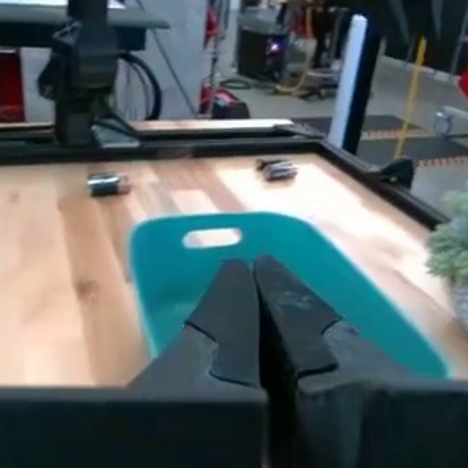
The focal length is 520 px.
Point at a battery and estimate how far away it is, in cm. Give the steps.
Location: (107, 183)
Edges: (88, 184), (130, 184)
Size in the image = 130 - 88 = 42 px
Real size ≈ 5.0 cm
Distance = focal length * real size / size in the image = 520 * 5.0 / 42 = 61.9 cm
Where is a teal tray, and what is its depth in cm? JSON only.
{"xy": [173, 265], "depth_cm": 40.0}
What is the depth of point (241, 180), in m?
0.68
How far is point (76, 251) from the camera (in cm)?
49.1
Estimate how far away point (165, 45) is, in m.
2.37
